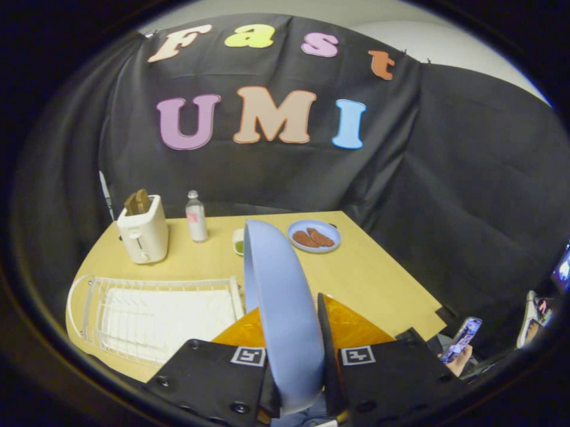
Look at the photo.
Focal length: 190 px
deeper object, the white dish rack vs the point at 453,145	The point at 453,145
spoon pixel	Not in the image
